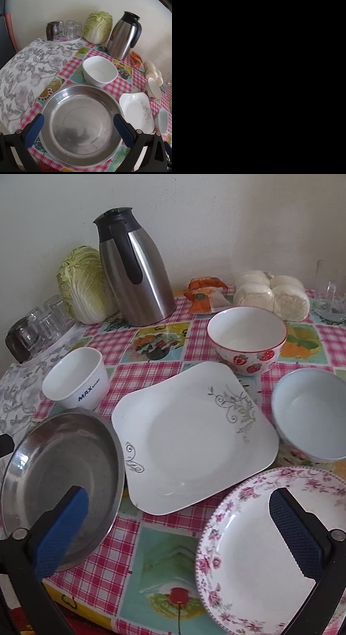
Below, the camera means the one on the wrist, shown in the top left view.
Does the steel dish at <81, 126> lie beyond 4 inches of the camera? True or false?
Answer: true
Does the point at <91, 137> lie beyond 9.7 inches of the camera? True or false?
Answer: false
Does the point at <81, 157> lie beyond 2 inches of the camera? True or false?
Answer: true
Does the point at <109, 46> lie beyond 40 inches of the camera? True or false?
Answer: false
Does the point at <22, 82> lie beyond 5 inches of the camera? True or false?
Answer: true
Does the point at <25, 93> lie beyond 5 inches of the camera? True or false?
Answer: true
